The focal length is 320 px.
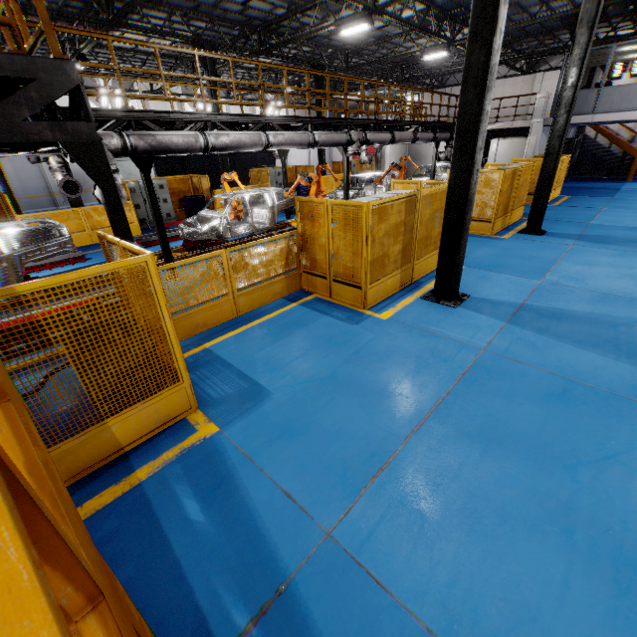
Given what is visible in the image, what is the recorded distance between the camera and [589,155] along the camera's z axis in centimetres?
2662

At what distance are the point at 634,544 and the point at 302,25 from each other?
21.0 metres

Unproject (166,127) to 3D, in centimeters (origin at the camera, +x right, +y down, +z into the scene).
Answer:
(-466, -585, 977)

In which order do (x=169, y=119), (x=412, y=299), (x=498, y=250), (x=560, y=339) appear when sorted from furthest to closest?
(x=498, y=250), (x=169, y=119), (x=412, y=299), (x=560, y=339)

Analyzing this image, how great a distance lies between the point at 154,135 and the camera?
24.5 ft

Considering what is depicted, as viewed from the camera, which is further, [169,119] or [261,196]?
[261,196]

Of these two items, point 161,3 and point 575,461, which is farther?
point 161,3

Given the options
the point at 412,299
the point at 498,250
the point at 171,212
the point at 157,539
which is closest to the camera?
the point at 157,539

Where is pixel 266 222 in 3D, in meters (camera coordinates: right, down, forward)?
(-2.15, -3.95, 13.09)

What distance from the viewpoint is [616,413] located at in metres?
4.09

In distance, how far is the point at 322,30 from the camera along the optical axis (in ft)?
48.6

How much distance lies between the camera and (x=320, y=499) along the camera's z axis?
3.27 metres

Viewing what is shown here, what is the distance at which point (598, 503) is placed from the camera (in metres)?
3.11

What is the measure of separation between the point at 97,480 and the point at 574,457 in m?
5.37

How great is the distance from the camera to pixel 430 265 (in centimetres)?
884

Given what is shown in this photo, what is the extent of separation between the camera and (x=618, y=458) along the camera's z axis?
3.53 meters

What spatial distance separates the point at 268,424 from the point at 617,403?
4654 millimetres

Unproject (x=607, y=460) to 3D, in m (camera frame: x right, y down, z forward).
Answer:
(3.19, 1.56, 3.51)

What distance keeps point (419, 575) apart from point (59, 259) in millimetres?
13288

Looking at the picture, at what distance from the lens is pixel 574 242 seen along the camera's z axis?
10.8 m

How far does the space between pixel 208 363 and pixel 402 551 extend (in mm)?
3966

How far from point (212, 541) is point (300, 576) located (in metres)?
0.88

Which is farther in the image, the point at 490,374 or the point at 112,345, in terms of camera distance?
the point at 490,374
